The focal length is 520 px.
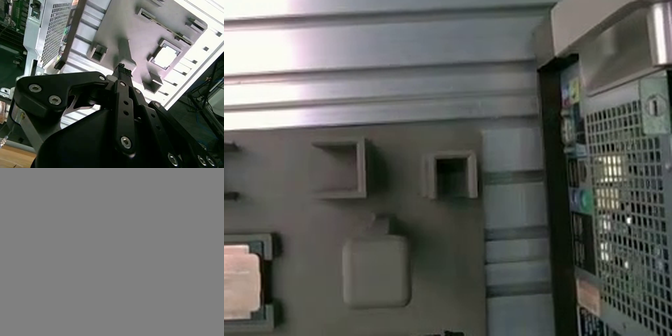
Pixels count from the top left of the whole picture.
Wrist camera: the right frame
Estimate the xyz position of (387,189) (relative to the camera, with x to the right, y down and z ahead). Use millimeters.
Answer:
(-42, 15, 362)

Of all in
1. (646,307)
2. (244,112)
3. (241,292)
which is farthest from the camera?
(244,112)

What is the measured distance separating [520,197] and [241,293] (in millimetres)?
201

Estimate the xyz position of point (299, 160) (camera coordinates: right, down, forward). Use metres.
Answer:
(-0.103, -0.005, 0.355)

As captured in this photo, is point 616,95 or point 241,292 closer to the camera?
point 616,95

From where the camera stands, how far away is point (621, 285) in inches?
11.35

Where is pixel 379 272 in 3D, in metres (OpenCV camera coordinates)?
(-0.029, 0.044, 0.222)

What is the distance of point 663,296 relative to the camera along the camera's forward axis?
0.807ft

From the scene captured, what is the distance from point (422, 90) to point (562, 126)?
99mm

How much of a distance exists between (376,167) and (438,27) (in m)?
0.110

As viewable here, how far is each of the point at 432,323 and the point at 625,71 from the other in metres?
0.210

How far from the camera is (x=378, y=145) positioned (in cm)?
36.2

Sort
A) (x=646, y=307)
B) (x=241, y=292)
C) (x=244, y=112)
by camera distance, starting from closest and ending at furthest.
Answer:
(x=646, y=307) → (x=241, y=292) → (x=244, y=112)

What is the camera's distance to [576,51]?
31.5 cm

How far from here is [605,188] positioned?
300 millimetres

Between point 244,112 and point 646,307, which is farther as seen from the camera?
point 244,112

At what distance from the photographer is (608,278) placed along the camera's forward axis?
306 mm

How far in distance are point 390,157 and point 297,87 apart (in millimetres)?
83

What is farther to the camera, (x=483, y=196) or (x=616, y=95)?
(x=483, y=196)

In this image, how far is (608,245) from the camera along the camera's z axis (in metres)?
0.302

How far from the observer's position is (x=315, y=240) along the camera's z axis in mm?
356

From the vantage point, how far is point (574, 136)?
13.52 inches

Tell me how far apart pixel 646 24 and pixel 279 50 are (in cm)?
24.4
